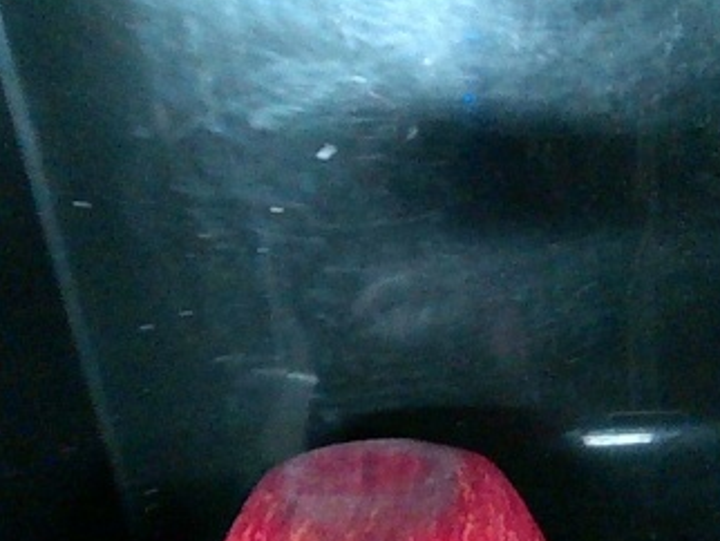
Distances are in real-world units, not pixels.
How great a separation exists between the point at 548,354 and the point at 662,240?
0.035 metres

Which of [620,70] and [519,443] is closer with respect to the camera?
[620,70]

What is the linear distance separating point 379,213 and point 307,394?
4.6cm

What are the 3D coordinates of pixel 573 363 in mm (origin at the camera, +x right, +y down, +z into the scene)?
(47, 21, 188)

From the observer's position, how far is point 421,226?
0.185 meters

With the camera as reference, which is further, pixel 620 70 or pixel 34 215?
pixel 34 215

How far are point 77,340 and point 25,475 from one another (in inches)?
1.31

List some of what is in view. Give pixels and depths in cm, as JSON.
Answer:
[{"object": "black box", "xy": [649, 202], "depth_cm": 17.6}]

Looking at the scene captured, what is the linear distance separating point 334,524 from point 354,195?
0.072m

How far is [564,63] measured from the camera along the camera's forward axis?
0.170 meters

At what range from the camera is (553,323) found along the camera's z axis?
0.186m

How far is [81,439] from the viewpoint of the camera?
0.201 meters

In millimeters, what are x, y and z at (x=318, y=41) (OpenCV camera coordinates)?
(-8, -46, 176)

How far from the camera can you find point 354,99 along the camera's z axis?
0.587 ft

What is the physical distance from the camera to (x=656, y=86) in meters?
0.169

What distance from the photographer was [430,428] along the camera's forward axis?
0.198m

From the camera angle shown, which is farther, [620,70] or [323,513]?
[620,70]

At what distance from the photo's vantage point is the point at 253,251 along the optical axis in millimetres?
192
